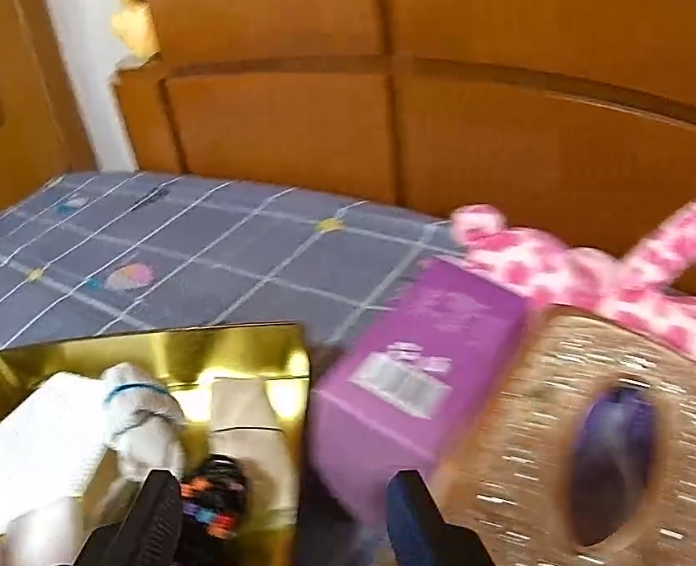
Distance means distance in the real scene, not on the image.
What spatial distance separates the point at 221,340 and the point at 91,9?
163.7 centimetres

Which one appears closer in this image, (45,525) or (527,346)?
(527,346)

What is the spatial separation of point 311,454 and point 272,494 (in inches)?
1.37

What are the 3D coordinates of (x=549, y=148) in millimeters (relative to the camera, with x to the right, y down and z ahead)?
(187, -127, 433)

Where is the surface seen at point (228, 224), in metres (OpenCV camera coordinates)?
(-0.132, -0.067, 0.556)

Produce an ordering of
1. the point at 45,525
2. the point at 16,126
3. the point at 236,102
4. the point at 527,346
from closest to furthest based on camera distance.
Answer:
the point at 527,346, the point at 45,525, the point at 236,102, the point at 16,126

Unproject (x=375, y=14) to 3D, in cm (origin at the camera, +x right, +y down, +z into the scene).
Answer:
(3.4, -26.6, 45.3)

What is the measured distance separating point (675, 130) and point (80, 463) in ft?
1.71

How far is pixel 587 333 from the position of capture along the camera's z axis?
8.27 inches

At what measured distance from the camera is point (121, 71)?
0.77 meters

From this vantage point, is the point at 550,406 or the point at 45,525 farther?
the point at 45,525

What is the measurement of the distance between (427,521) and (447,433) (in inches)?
4.03

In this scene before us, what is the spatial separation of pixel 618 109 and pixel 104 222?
61.4 cm

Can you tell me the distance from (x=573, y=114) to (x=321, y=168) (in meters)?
0.31

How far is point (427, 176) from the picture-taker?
1.739 feet

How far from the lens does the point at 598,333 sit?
0.688 feet

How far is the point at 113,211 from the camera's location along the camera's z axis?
649mm

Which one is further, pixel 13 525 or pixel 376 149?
pixel 376 149

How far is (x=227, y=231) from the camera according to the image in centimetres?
54.1

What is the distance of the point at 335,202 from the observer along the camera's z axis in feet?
1.84

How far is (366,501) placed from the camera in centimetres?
22.3

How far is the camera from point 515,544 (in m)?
0.14

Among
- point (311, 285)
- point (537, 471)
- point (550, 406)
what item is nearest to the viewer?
point (537, 471)
